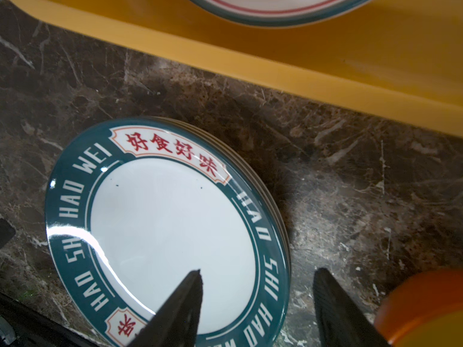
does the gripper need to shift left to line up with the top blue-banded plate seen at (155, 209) yep
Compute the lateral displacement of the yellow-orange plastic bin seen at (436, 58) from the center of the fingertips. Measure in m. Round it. 0.10 m right, roughly.
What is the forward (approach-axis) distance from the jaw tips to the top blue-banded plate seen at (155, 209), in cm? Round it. 7 cm from the fingertips.
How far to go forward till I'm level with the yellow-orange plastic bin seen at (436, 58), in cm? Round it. Around 6 cm forward.
